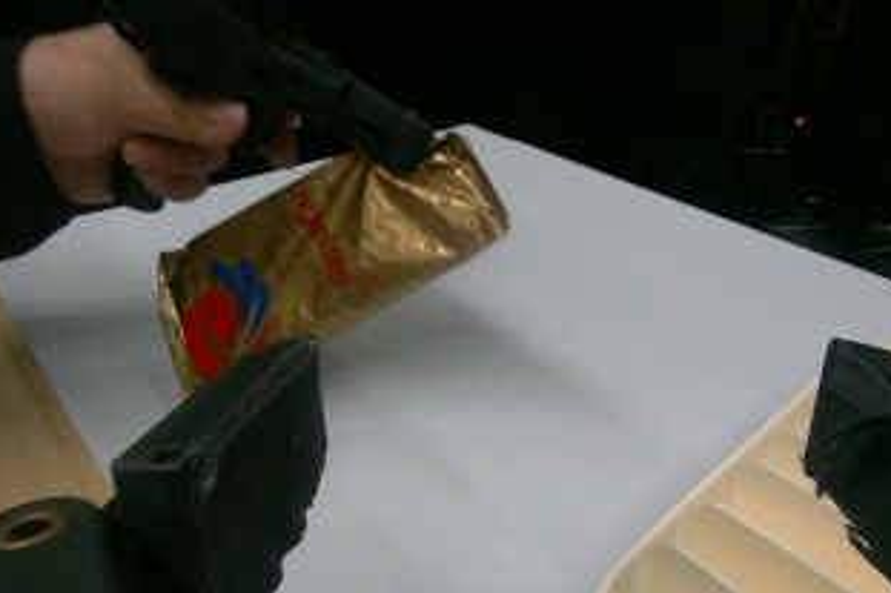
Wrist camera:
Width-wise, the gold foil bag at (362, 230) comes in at 7.5 cm.
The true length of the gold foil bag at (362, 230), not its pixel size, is 18.0 cm.
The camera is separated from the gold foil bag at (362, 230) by 29.2 cm.
